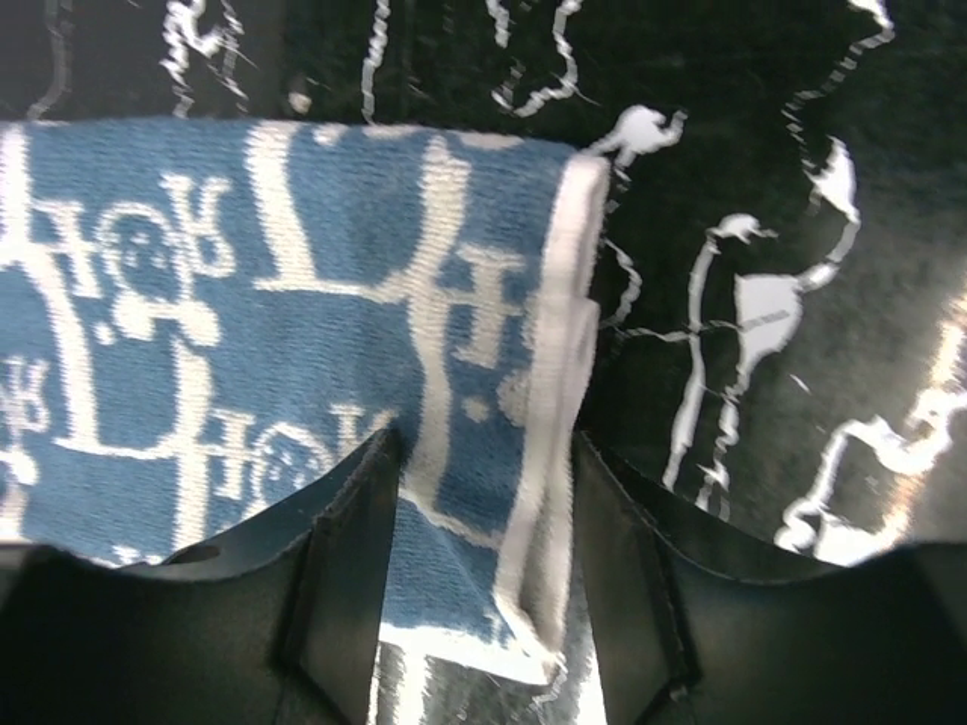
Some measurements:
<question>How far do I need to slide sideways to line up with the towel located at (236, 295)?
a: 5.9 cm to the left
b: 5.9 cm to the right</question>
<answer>a</answer>
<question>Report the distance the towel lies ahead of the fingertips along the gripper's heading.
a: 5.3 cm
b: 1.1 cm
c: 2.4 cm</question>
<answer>c</answer>
